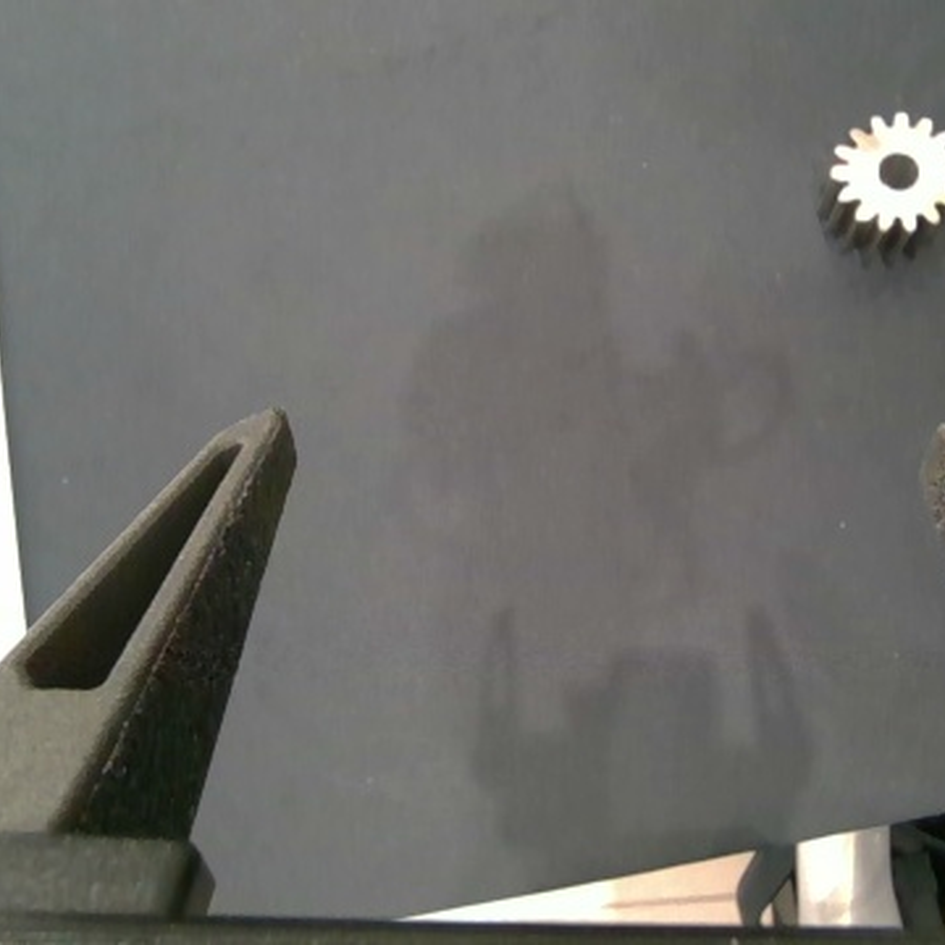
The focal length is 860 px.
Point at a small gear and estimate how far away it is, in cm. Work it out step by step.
Pixel: (891, 187)
Edges: (880, 250), (907, 116)
Size in the image = sqrt((907 - 880)**2 + (250 - 116)**2) = 137 px
True size ~ 5.3 cm
Distance = focal length * true size / size in the image = 860 * 5.3 / 137 = 33.3 cm
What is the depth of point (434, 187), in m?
0.387
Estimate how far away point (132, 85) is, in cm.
41.1
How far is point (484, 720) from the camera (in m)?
0.345
